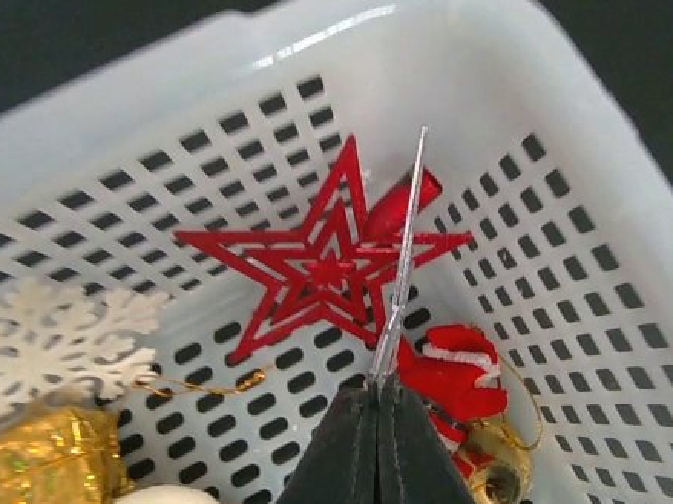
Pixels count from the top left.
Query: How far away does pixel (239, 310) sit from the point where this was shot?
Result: 22.4 cm
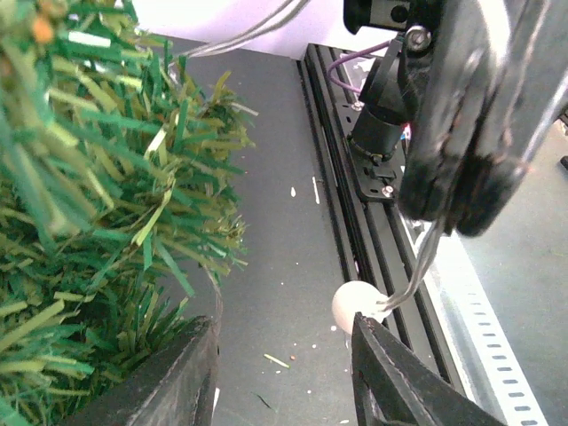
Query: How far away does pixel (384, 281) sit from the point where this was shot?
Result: 37.0 cm
